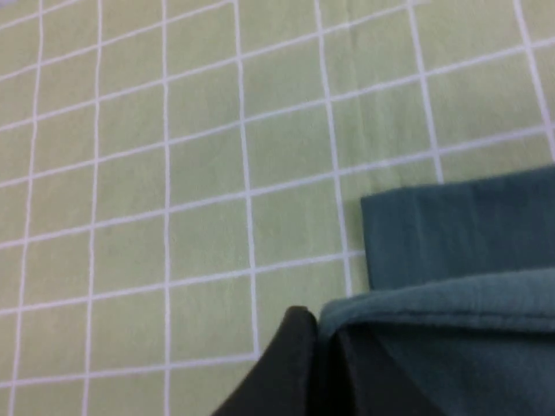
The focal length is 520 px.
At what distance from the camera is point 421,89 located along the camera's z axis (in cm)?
24.0

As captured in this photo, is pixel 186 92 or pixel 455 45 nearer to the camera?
pixel 455 45

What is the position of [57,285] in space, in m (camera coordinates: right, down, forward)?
(-0.119, 0.042, 0.293)

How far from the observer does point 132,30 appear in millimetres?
326

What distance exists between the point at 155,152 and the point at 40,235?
84mm

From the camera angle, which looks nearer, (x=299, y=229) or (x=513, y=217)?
(x=513, y=217)

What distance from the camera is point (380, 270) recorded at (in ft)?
0.730

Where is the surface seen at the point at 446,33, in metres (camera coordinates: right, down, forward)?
(0.079, -0.082, 0.243)

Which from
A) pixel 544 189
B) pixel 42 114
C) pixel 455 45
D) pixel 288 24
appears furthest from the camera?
pixel 42 114

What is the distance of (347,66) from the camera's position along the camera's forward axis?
0.259 meters

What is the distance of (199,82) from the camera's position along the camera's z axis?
29.4 centimetres

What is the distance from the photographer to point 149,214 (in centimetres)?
28.2

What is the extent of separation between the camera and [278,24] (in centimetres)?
28.3

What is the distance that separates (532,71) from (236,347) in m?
0.180

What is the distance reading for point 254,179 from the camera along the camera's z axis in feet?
0.862

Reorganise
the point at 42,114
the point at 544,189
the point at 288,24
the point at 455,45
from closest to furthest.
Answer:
the point at 544,189, the point at 455,45, the point at 288,24, the point at 42,114

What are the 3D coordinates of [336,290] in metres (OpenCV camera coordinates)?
(0.026, 0.037, 0.230)

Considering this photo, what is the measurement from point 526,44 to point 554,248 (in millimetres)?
92

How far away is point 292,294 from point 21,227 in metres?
0.176

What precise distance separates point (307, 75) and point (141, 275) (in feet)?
0.437

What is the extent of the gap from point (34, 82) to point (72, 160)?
7.1 cm

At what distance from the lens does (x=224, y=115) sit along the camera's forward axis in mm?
281

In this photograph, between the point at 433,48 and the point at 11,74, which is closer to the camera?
the point at 433,48
